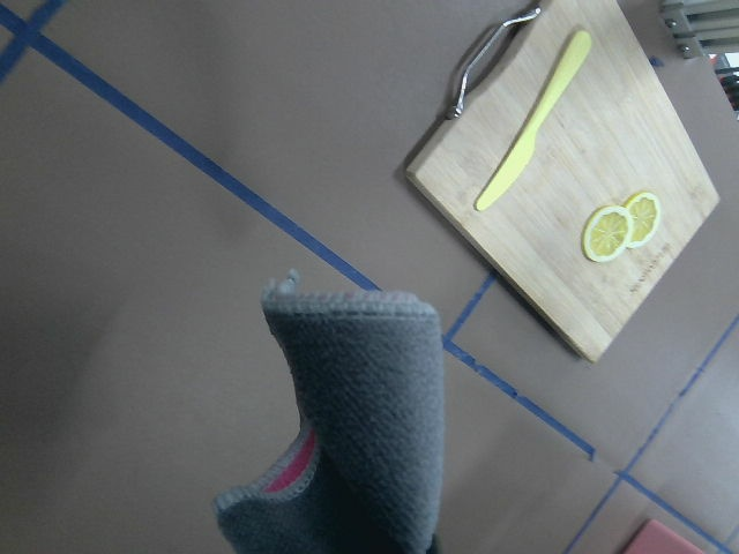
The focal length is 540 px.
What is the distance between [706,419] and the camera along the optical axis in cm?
76.5

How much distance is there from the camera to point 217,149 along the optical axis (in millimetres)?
377

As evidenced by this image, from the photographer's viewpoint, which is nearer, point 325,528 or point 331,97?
point 325,528

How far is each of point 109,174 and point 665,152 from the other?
0.513m

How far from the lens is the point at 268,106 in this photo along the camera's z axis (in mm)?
383

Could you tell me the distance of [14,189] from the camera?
0.333 meters

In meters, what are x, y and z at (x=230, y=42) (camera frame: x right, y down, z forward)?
(-0.094, -0.160, 0.361)

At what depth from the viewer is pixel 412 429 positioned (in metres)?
0.119

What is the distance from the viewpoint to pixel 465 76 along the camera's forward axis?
434mm

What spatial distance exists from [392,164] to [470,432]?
298mm

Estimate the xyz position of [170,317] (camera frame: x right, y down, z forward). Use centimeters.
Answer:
(-14.8, 2.8, 39.7)

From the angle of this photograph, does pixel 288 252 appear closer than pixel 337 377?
No

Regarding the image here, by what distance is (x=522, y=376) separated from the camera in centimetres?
57.5

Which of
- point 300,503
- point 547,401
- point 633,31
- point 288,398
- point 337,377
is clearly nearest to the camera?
point 337,377

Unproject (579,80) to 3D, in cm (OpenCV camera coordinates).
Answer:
(18.3, -17.5, 47.0)

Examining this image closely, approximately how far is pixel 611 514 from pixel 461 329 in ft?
1.380

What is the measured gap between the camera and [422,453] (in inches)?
4.78

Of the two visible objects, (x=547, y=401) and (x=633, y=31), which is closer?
(x=633, y=31)

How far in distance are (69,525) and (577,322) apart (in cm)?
49.6

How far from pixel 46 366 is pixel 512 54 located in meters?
0.424

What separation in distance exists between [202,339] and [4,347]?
0.421 feet

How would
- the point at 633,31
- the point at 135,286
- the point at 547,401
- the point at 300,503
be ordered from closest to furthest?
the point at 300,503
the point at 135,286
the point at 633,31
the point at 547,401

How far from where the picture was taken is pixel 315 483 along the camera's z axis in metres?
0.134
